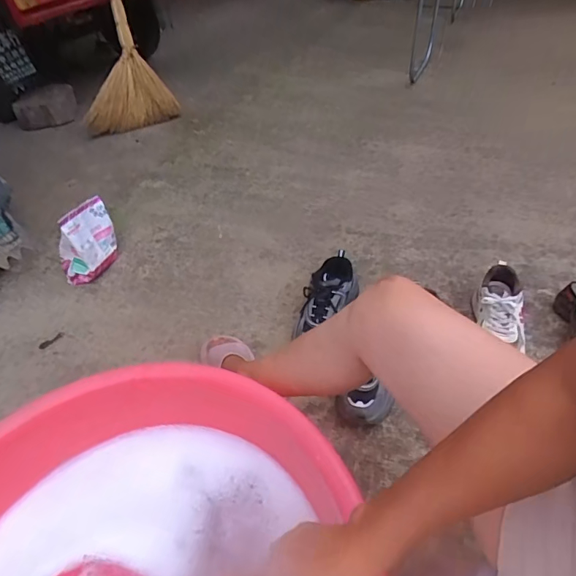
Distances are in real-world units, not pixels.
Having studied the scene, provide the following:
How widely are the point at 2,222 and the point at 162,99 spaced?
3.927ft

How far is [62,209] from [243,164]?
0.715m

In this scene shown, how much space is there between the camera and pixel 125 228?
152.0 centimetres

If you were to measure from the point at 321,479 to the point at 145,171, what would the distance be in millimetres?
1552

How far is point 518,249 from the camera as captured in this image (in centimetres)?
123.6

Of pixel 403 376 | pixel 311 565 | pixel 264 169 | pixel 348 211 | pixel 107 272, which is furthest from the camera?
pixel 264 169

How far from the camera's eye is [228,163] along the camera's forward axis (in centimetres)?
186.0

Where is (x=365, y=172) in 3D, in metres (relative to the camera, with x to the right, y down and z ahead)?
(0.307, -0.457, 1.713)

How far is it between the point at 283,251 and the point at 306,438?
76.7 centimetres

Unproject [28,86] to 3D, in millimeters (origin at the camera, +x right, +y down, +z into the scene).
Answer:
(-1221, -949, 2046)

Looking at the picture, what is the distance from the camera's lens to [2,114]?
2.304m

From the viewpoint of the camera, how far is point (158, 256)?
1.351m

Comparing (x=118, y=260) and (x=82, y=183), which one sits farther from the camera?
(x=82, y=183)

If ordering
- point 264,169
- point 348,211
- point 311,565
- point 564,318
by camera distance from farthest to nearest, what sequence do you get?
point 264,169 > point 348,211 > point 564,318 > point 311,565

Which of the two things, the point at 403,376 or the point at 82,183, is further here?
the point at 82,183

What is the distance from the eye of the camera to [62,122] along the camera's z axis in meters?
2.182

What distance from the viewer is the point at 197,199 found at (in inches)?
63.69

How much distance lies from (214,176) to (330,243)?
0.631m

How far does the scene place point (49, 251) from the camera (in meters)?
1.419

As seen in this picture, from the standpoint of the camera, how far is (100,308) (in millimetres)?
1200

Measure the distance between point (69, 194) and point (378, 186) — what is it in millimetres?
1134

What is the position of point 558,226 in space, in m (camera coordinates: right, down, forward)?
(0.817, -0.187, 1.314)

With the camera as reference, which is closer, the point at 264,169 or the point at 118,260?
the point at 118,260
